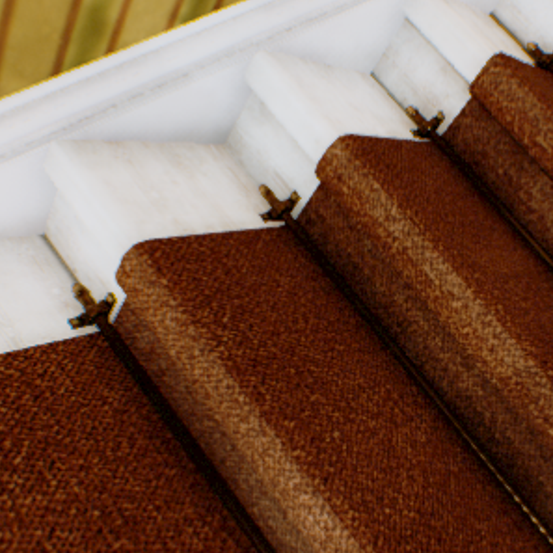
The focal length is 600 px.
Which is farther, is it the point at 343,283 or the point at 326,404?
the point at 343,283

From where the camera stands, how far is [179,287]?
101cm

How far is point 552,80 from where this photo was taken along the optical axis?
1419 mm

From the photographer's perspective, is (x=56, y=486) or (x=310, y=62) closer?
(x=56, y=486)

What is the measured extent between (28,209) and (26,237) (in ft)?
0.23

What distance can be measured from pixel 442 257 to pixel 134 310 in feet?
1.81

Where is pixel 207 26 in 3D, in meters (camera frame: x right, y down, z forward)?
(-0.10, -0.42, 1.15)

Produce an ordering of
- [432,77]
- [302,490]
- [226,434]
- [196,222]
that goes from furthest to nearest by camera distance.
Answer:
1. [432,77]
2. [196,222]
3. [226,434]
4. [302,490]

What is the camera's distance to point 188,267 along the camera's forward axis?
1049 millimetres

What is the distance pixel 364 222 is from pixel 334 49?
0.47 meters

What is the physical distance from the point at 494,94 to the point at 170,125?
66 centimetres

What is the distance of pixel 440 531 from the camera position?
876mm

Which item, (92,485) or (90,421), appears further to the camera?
(90,421)

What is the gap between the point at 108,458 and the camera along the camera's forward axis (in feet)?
3.29

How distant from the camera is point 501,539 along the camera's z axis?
3.03 ft

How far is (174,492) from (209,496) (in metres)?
0.06

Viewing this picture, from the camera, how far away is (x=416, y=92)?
4.70ft

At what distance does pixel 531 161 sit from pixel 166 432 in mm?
923

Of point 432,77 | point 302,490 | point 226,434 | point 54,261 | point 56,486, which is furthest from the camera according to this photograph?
point 432,77

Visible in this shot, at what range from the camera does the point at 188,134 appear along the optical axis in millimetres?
1324

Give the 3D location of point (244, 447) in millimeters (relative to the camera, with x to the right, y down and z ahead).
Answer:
(-45, 267, 926)

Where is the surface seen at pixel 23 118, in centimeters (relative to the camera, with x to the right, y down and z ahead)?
(-38, -24, 109)

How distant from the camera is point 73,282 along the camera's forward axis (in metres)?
1.26
